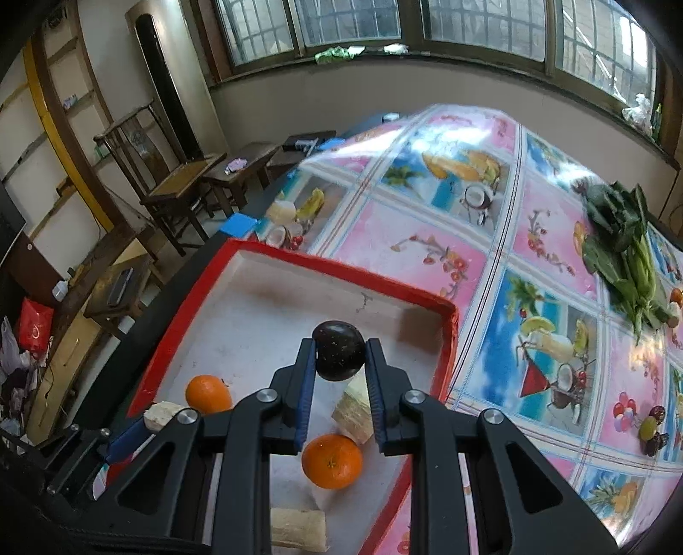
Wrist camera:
<question>checking depth order, pixel (x=547, y=263) or pixel (x=234, y=418) nearer the camera?</question>
<answer>Pixel (x=234, y=418).</answer>
<question>how much deeper in the frame is pixel (x=477, y=278) than pixel (x=308, y=373)</question>
<answer>10.4 centimetres.</answer>
<question>Camera distance of pixel (x=313, y=81)?</question>
<answer>100.1 centimetres.</answer>
<question>Looking at this photo, what's the depth of pixel (x=451, y=243)?</question>
<answer>21.1 centimetres.</answer>
<question>Depth of pixel (x=159, y=354) from the viewer?</question>
<answer>16.4 centimetres.</answer>
<question>If I drew a straight line from pixel (x=234, y=418) to pixel (x=547, y=263), how long would it be?</question>
<answer>27.3 centimetres.</answer>
<question>Estimate the distance that separates pixel (x=313, y=81) and pixel (x=451, y=243).</question>
<answer>124.5 centimetres.</answer>
